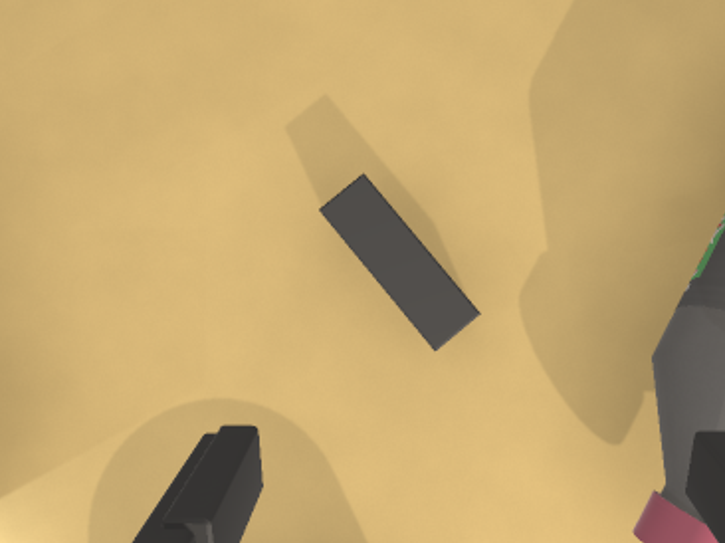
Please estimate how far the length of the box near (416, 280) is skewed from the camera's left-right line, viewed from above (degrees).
51
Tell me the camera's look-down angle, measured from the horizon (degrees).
82
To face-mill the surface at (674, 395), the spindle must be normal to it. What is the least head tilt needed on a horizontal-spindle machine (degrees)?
9
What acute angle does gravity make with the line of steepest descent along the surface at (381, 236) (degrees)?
90
